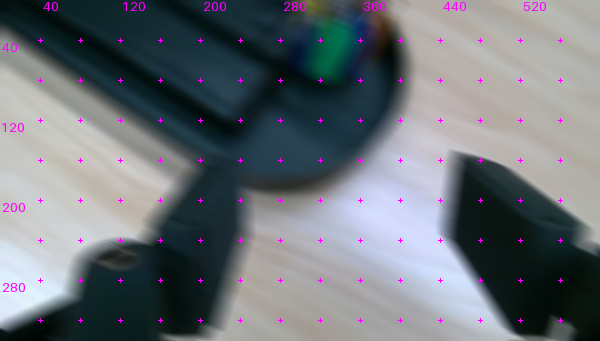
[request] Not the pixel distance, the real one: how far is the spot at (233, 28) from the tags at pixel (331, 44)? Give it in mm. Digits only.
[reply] 64
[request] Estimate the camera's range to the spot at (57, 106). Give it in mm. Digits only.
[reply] 238
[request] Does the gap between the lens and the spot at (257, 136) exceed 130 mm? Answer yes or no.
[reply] yes
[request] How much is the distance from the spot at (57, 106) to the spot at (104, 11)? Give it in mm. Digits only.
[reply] 65
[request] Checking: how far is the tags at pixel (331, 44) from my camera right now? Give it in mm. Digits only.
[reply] 232
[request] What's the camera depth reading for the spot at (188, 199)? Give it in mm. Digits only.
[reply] 82
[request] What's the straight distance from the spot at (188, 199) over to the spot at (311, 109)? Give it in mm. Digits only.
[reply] 176
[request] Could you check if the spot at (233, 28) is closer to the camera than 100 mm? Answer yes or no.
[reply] no
